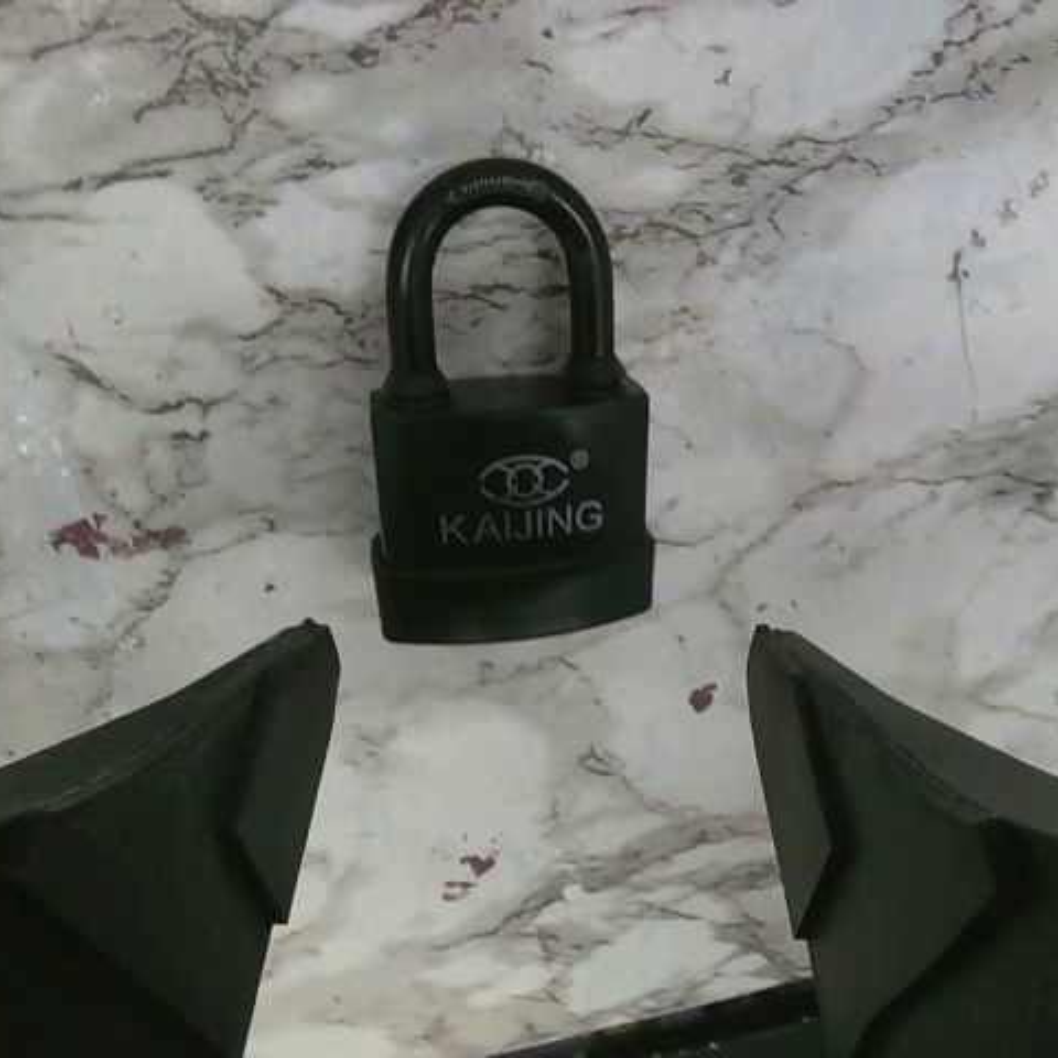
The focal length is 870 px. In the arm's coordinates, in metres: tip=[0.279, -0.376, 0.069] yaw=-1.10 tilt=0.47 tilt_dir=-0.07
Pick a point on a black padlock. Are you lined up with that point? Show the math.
Black padlock: pixel (512, 479)
Spot straight below the gripper: (516, 585)
Gap right in the image ~ 0.000 m
Gap up in the image ~ 0.021 m
Image right, in the arm's axes = (cos(yaw), sin(yaw)) = (cos(-1.10), sin(-1.10)) = (0.454, -0.891)
Image up, in the arm's axes = (-sin(yaw), cos(yaw)) = (0.891, 0.454)
Move = gap right * image right + gap up * image up = 0.000 * (0.454, -0.891) + 0.021 * (0.891, 0.454) = (0.019, 0.010) m
Target = tip + move = (0.279, -0.376) + (0.019, 0.010) = (0.298, -0.366) m
Distance to move = sqrt(0.019**2 + 0.010**2) = 0.021 m
Lined up (within 0.02 m)? 0.021 >= 0.02, so no
